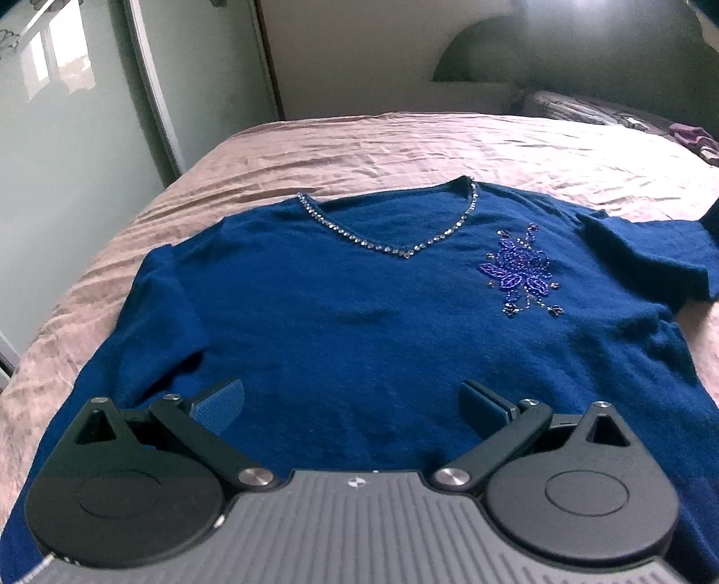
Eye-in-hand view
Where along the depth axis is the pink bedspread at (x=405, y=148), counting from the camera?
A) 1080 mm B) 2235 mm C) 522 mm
C)
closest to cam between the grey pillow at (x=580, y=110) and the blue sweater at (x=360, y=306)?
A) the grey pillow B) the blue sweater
B)
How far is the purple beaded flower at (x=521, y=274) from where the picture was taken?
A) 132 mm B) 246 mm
B)
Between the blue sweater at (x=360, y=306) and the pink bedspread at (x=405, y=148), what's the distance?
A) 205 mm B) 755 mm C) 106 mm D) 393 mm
D)
